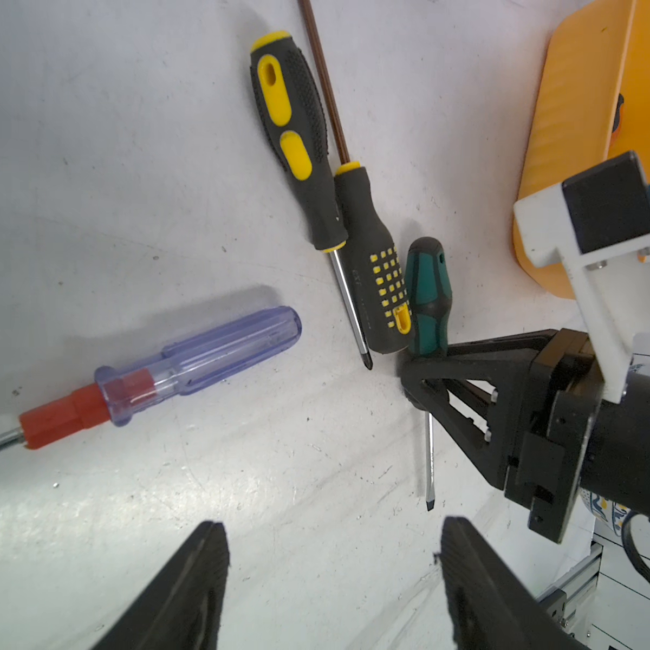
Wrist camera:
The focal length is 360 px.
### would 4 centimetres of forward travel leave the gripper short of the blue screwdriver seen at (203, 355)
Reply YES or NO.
YES

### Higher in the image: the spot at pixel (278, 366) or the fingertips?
the spot at pixel (278, 366)

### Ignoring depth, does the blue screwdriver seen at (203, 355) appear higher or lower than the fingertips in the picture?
higher

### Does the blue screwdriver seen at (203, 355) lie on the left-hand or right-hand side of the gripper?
left

